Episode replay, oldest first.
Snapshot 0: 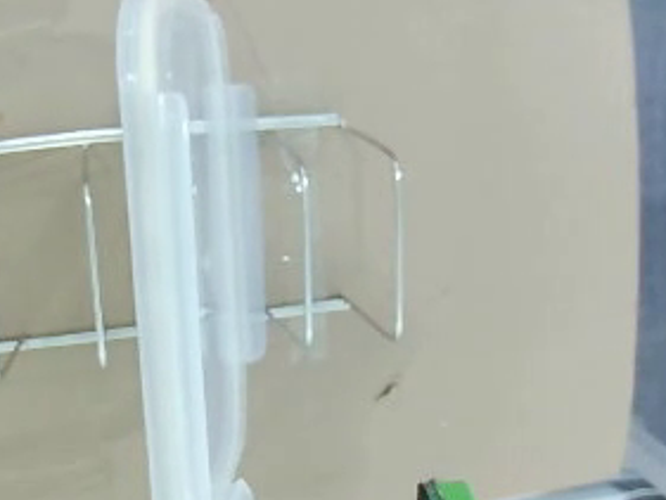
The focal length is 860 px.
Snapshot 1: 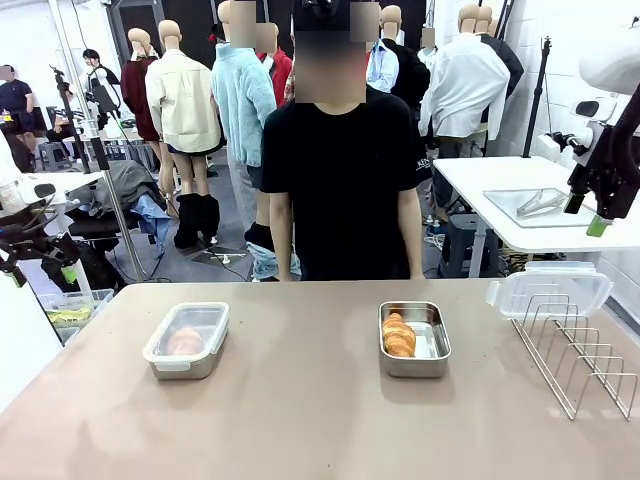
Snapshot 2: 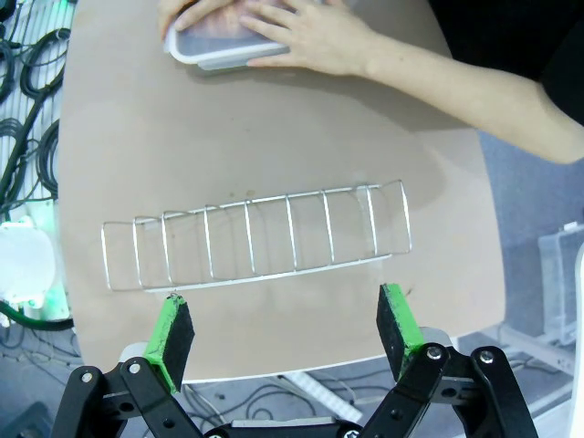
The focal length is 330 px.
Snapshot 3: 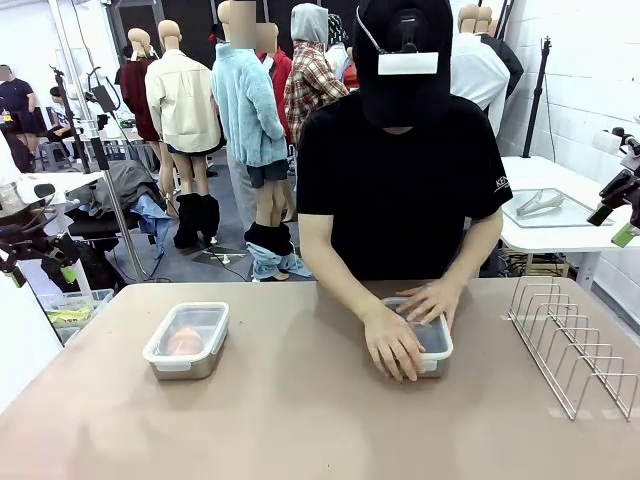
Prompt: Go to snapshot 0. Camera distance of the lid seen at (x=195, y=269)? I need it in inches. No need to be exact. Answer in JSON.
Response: {"answer_in": 9}

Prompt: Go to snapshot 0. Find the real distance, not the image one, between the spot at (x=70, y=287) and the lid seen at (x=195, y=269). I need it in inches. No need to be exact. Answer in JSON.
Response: {"answer_in": 7}

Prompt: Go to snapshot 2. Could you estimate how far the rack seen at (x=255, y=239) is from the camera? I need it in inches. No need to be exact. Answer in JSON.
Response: {"answer_in": 15}

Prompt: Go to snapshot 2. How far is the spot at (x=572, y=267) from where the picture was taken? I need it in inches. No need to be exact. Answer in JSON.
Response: {"answer_in": 46}

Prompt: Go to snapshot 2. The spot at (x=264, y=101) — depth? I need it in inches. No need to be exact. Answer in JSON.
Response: {"answer_in": 16}

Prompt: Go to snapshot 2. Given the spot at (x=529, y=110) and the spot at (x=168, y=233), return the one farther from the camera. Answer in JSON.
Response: {"answer": "spot at (x=168, y=233)"}

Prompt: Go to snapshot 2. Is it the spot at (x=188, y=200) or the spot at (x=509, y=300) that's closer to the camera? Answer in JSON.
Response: {"answer": "spot at (x=188, y=200)"}

